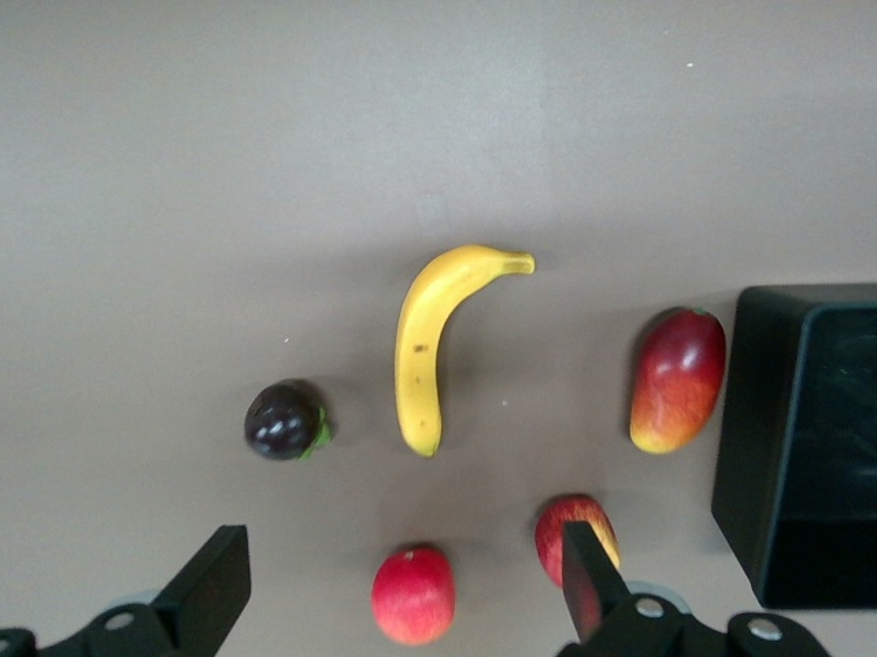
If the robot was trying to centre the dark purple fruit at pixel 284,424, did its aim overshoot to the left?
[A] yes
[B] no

B

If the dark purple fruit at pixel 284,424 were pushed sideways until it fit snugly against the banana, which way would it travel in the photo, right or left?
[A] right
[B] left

A

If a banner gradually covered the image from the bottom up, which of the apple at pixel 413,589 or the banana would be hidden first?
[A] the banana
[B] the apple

B

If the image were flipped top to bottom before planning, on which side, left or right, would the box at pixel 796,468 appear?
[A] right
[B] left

A

